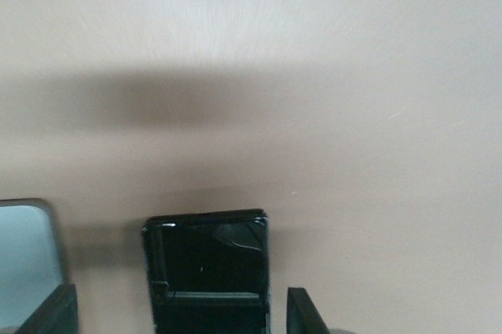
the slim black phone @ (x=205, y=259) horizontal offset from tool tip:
right 9 mm
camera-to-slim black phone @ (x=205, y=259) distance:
204 mm
